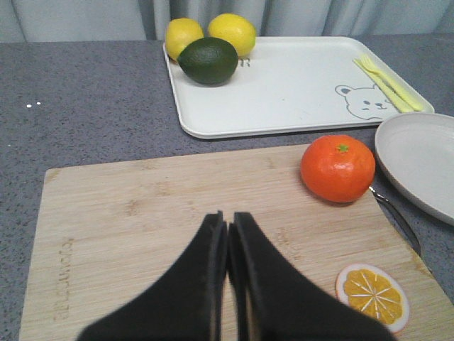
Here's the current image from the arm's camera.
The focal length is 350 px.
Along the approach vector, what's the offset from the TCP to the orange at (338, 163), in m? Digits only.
0.210
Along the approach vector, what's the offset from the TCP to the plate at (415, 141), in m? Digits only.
0.347
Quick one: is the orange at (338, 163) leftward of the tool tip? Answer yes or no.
No
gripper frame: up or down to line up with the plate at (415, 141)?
down
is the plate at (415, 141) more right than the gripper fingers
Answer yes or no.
Yes
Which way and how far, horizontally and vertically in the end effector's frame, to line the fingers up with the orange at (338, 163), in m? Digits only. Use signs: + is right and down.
0.108, 0.051
